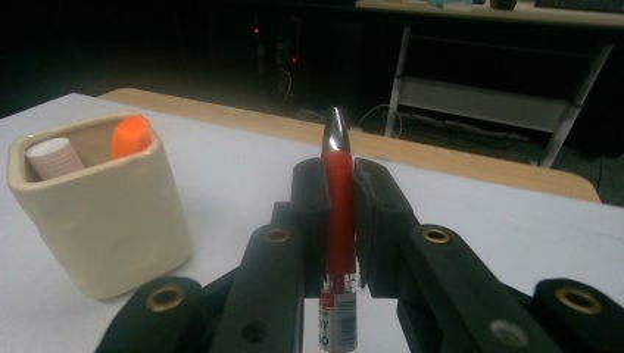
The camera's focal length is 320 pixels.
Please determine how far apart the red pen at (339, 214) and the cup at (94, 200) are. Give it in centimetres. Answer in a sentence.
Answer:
A straight line from the red pen at (339, 214) to the cup at (94, 200) would be 16.3cm long.
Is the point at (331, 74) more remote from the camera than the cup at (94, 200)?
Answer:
Yes.
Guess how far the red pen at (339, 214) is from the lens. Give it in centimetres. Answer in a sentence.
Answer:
In camera coordinates, the red pen at (339, 214) has a depth of 9.4cm.
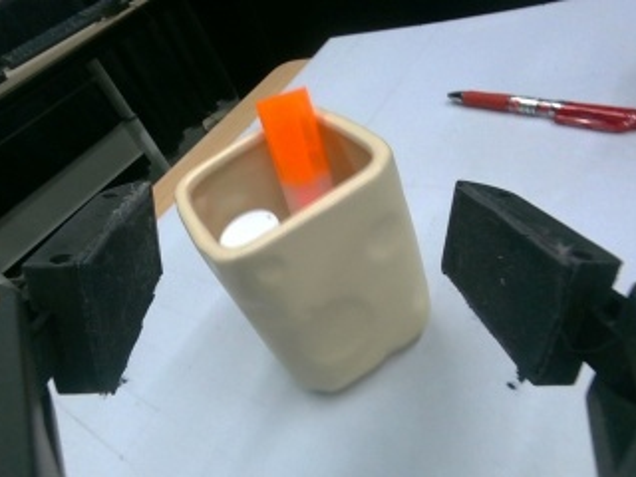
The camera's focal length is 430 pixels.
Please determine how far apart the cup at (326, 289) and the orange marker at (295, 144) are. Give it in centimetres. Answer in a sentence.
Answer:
A straight line from the cup at (326, 289) to the orange marker at (295, 144) would be 6.8cm long.
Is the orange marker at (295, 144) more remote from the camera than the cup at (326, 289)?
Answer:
Yes.
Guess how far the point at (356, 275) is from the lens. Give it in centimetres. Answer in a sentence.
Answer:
In camera coordinates, the point at (356, 275) has a depth of 17.1cm.
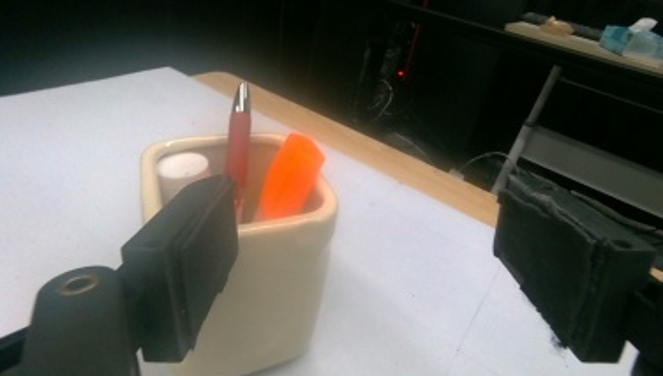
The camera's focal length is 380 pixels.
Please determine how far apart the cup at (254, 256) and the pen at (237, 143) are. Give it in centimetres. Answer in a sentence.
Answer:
A straight line from the cup at (254, 256) to the pen at (237, 143) would be 6.7cm long.
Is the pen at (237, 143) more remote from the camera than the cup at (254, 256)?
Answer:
Yes.
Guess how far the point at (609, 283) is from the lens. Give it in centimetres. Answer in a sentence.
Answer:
In camera coordinates, the point at (609, 283) has a depth of 6.6cm.
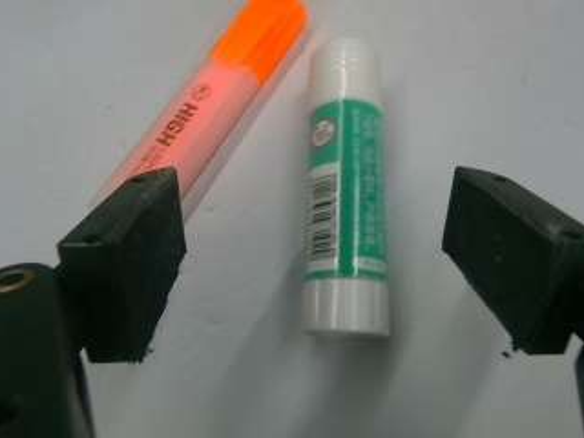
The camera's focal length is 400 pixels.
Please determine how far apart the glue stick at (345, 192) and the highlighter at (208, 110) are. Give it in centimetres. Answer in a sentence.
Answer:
A straight line from the glue stick at (345, 192) to the highlighter at (208, 110) would be 6.4cm long.
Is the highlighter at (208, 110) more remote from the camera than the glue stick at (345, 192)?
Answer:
Yes.
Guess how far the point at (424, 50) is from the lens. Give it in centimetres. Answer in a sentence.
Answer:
In camera coordinates, the point at (424, 50) has a depth of 15.9cm.
